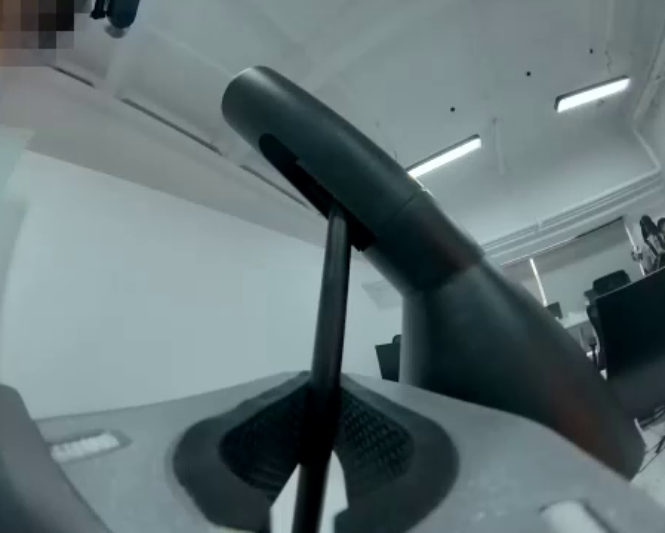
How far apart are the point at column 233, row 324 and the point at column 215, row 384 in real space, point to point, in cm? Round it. 46 centimetres
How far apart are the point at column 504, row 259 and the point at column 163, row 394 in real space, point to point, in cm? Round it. 432 centimetres
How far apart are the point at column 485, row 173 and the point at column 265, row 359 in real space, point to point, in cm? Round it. 400 centimetres
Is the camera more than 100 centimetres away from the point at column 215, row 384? Yes
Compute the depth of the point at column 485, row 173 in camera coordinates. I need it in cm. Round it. 311 centimetres
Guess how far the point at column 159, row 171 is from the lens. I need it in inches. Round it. 65 inches
